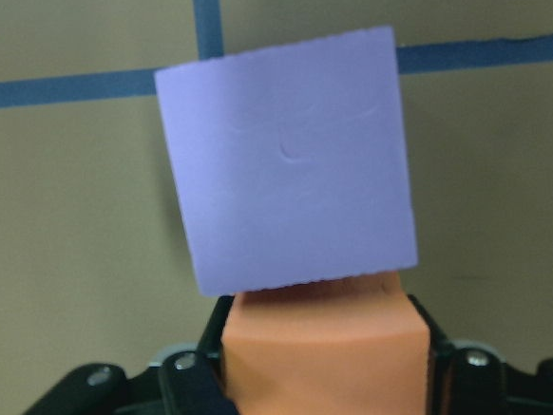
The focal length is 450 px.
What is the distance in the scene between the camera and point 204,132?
0.110m

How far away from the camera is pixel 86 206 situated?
0.184 metres

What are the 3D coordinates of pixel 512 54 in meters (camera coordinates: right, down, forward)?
(0.086, -0.056, 0.159)

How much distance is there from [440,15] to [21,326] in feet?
0.698

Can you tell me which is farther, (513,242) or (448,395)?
(513,242)

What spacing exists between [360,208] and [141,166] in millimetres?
102

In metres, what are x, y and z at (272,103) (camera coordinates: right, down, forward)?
(-0.001, -0.025, 0.108)

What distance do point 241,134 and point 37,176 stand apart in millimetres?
115

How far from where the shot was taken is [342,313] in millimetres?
125

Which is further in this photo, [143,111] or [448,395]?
[143,111]

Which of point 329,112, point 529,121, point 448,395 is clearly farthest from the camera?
point 529,121

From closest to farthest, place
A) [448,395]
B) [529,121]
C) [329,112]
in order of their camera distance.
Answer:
[448,395] < [329,112] < [529,121]

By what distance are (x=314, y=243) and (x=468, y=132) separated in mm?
90

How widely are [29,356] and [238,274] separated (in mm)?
139

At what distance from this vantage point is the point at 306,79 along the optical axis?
0.106 metres

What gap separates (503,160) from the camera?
16.7 centimetres

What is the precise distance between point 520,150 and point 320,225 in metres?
0.100

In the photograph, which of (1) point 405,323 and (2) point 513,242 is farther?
(2) point 513,242

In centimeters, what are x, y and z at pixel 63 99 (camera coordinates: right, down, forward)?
(-8.4, -4.2, 17.6)

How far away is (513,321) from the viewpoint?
0.178m

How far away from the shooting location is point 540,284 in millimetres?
174

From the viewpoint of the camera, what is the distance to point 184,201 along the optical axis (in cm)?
11.4

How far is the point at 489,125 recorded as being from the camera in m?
0.165
